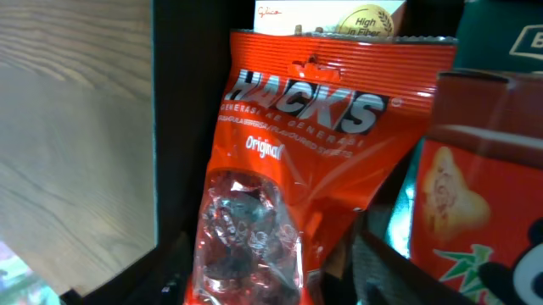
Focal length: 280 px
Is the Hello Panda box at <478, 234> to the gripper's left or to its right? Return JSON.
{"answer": "right"}
